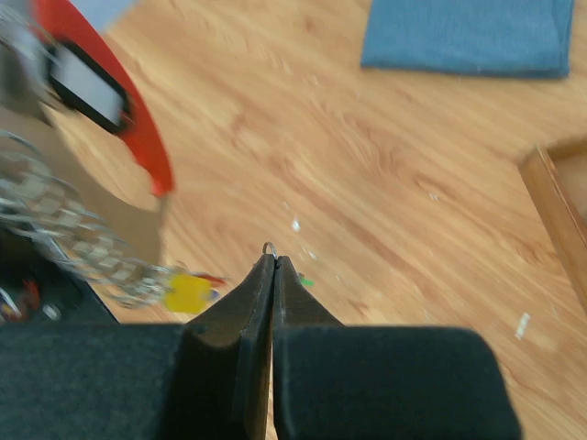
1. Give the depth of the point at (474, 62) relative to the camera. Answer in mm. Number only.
424
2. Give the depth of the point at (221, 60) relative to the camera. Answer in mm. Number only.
522
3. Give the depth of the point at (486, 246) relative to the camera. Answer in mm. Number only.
376
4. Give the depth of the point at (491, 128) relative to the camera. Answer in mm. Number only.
416
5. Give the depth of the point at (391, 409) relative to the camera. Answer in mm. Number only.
29
